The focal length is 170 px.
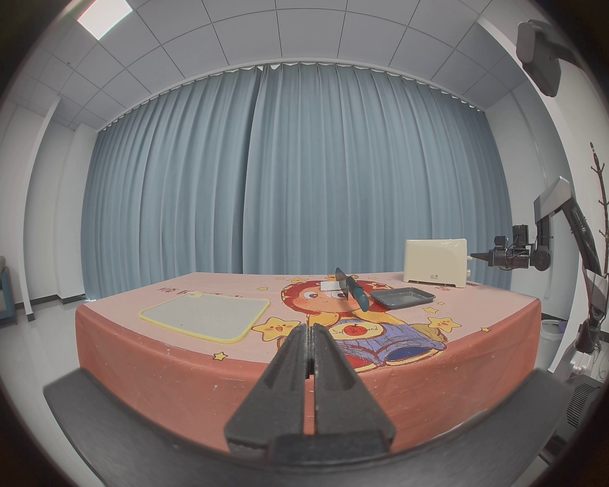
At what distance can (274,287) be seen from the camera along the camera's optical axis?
530 mm

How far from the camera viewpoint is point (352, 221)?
123.2cm

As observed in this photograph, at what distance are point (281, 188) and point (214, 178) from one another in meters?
0.569

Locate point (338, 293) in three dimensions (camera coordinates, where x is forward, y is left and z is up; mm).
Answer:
(470, -102, -149)

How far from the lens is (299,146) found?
120.6 cm

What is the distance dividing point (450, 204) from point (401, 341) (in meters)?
1.655

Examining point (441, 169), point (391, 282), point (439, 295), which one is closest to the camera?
point (439, 295)

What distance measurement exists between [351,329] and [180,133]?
210.1 cm

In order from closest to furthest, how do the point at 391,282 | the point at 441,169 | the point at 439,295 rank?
the point at 439,295, the point at 391,282, the point at 441,169

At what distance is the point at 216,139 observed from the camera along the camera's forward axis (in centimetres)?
123.7

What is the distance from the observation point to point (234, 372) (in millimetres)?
158

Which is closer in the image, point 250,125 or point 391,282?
point 391,282

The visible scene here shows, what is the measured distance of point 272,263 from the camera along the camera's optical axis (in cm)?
123.2

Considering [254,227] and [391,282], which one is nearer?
[391,282]

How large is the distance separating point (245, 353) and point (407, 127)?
76.75 inches

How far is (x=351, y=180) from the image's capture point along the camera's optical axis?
124.1 cm

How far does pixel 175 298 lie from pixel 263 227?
931mm

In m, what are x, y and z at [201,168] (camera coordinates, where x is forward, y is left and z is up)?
(1.237, 0.902, 0.657)

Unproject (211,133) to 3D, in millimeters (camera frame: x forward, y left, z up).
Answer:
(1248, 876, 1034)

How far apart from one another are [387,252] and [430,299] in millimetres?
991

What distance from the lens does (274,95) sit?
124.7 cm

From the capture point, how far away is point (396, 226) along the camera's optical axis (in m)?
1.241
